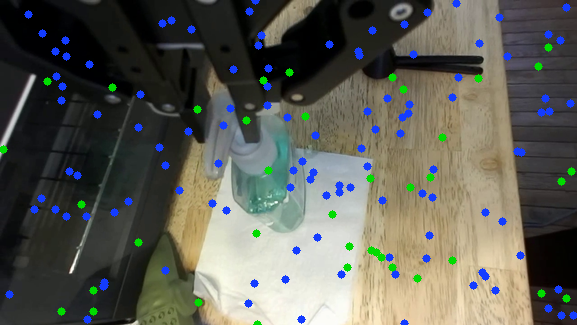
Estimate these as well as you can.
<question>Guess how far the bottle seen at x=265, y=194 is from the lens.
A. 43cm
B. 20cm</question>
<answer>B</answer>
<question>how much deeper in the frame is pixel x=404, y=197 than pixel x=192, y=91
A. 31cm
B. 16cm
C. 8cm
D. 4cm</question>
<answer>B</answer>
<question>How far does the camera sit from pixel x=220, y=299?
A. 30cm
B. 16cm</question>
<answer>A</answer>
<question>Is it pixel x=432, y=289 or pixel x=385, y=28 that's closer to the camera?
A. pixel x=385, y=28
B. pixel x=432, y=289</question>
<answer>A</answer>
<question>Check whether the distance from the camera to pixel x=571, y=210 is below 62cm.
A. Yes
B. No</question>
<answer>B</answer>
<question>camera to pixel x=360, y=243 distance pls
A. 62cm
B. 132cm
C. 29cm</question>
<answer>C</answer>
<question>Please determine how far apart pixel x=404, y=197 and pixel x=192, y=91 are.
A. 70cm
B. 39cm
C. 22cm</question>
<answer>C</answer>
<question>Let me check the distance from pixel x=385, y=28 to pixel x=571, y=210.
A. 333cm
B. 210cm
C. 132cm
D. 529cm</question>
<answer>C</answer>
